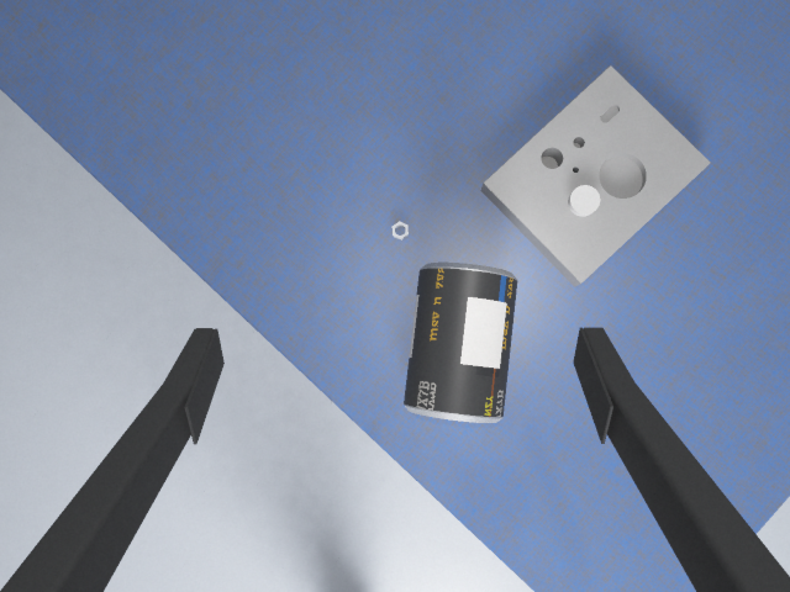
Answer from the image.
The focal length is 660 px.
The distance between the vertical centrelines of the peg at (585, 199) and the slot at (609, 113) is 7.4 cm.
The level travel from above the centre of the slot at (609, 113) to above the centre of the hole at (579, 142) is 3.3 cm.
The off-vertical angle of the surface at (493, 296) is 61°.
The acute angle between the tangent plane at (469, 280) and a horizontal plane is 0°.
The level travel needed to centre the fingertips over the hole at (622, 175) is 20.9 cm.
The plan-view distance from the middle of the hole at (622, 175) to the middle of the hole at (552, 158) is 5.6 cm.
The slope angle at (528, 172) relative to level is 0°.
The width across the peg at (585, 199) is 2.3 cm.
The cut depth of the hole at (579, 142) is 1.4 cm.
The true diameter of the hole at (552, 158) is 1.7 cm.
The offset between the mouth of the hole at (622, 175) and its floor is 0.9 cm.
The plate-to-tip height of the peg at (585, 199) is 0.9 cm.
